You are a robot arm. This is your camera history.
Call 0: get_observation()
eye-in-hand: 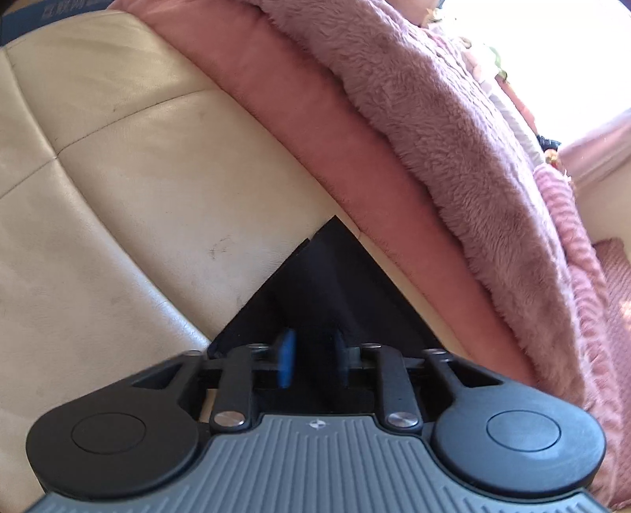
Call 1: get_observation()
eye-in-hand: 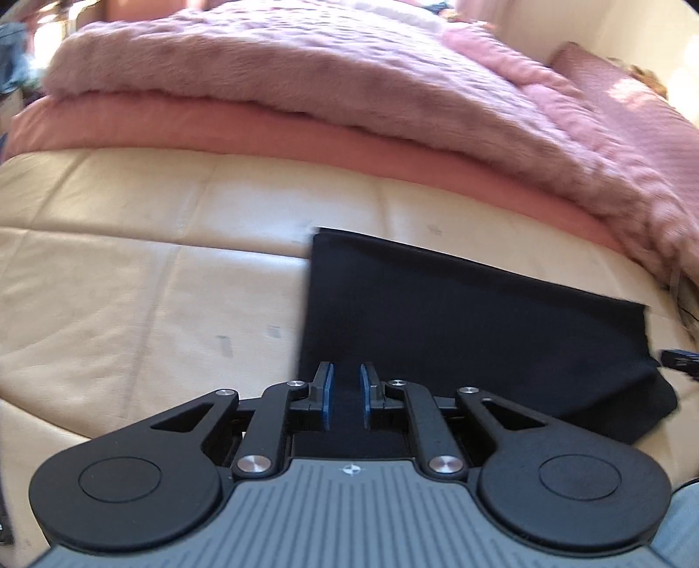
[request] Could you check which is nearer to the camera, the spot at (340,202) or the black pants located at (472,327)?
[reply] The closer one is the black pants located at (472,327).
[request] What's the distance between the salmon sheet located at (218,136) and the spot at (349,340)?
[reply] Just about 31 cm.
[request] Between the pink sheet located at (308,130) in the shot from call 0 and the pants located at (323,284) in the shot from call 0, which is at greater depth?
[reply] The more distant is the pink sheet.
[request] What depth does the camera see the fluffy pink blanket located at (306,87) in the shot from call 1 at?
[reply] Roughly 37 cm from the viewpoint.
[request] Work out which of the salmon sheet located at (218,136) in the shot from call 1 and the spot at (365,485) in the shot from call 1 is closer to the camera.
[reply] The closer one is the spot at (365,485) in the shot from call 1.
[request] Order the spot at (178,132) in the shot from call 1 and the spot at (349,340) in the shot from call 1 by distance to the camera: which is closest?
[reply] It looks like the spot at (349,340) in the shot from call 1 is nearer.
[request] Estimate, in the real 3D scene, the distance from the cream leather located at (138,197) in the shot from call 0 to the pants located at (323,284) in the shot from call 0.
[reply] Around 13 cm, point to point.
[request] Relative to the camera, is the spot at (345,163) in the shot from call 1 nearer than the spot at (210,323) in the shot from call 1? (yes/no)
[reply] no
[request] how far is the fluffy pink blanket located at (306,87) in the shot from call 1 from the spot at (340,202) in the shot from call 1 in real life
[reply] About 19 cm apart.
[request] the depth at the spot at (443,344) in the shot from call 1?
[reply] It's 25 cm away.
